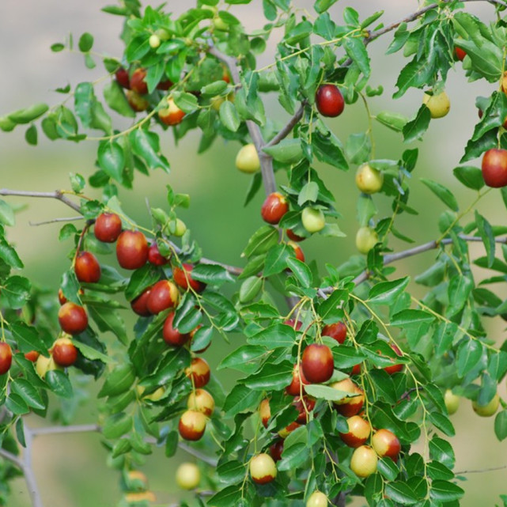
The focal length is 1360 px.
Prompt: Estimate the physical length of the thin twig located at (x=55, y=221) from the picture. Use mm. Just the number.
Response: 42

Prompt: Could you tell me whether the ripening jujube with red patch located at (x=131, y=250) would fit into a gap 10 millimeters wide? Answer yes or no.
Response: no

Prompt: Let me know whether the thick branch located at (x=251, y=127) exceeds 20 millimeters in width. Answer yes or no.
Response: no

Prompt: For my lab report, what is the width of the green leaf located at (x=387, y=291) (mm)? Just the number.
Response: 16

